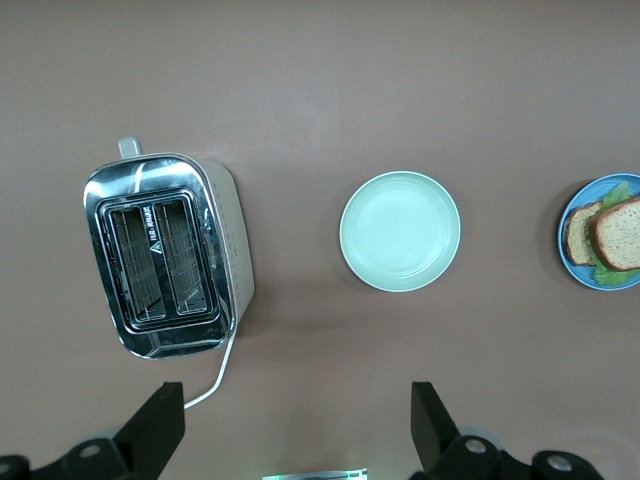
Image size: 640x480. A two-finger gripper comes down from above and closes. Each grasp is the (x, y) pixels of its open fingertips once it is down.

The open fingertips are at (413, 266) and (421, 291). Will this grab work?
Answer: Yes

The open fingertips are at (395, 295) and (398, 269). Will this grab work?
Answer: Yes

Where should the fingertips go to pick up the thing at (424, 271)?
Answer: [[381, 294], [386, 266]]

